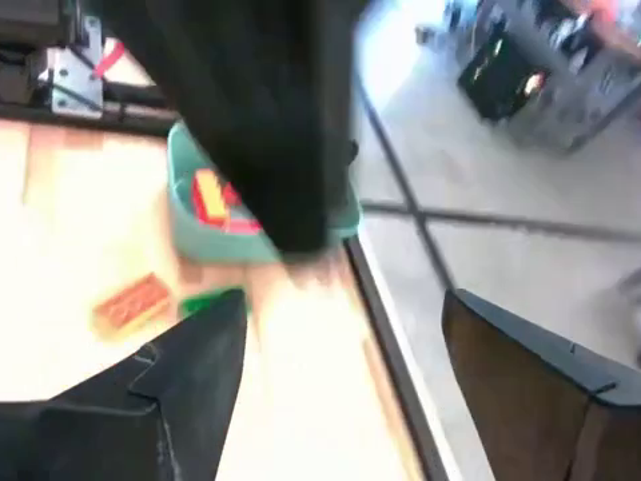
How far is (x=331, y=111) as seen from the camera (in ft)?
0.251

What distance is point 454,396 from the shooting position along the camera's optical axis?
61.50 inches

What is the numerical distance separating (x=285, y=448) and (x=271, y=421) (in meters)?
0.026

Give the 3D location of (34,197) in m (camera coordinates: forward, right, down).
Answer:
(0.420, -0.281, -0.043)

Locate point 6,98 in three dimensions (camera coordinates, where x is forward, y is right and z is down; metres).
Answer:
(0.441, -0.326, -0.147)

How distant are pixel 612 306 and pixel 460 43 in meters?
2.416

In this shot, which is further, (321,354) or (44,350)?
(321,354)

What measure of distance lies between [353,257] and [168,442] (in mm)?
494

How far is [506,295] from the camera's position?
2.032 m

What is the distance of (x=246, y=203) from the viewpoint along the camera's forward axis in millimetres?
88

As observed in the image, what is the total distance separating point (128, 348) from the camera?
0.377m

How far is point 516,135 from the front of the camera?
3.168 m

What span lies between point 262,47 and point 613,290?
116.26 inches

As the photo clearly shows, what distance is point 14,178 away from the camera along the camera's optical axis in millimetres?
421

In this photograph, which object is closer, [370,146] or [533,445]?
[533,445]

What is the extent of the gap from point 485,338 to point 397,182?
217.5cm

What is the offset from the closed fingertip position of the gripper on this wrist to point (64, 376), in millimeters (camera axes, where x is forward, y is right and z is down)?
(235, -214, 91)

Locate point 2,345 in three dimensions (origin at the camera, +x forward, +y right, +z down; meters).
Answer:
(0.336, -0.251, 0.083)

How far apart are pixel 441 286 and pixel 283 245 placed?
1.867 meters

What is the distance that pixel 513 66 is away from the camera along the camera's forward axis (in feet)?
9.606

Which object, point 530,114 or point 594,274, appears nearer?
point 594,274

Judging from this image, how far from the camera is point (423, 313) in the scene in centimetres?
173.9

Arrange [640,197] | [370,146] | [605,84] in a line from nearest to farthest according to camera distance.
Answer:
[370,146], [605,84], [640,197]

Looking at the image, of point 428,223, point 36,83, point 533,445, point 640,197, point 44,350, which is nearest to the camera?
point 533,445

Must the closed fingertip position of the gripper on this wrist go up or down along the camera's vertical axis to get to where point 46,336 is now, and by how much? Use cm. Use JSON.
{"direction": "down", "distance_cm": 6.1}

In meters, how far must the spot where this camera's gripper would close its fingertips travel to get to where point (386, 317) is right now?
0.413

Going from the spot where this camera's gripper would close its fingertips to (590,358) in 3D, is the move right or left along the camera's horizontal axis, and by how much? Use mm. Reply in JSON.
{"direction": "right", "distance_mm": 35}
